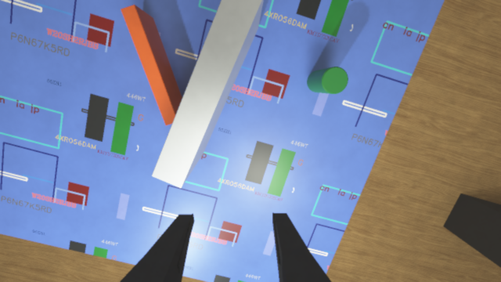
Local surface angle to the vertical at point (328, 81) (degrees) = 90
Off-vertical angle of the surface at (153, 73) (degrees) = 90
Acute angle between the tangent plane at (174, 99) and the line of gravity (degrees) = 1
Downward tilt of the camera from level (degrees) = 77
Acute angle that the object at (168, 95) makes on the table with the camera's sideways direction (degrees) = 73
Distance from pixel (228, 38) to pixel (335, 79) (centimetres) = 14.1
